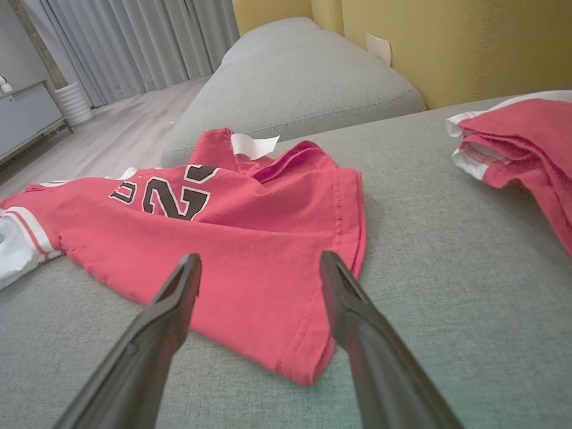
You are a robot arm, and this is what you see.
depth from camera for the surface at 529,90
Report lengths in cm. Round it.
48
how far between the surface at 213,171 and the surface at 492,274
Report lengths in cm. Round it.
21
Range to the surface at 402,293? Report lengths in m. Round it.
0.17
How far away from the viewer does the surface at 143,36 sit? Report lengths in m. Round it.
3.16
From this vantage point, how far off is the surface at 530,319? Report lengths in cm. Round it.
15
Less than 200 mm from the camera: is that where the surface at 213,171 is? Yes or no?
No.
